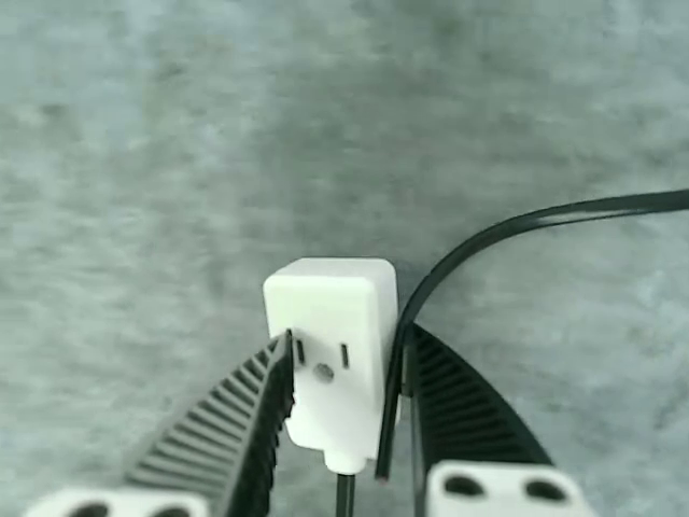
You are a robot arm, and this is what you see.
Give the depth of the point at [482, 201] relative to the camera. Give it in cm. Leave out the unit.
12.3
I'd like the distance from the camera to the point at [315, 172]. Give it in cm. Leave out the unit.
11.8
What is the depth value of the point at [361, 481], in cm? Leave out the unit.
14.3
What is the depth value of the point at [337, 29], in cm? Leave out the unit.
11.0
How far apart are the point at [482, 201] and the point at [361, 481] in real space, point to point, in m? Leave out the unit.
0.088
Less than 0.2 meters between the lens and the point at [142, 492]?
yes
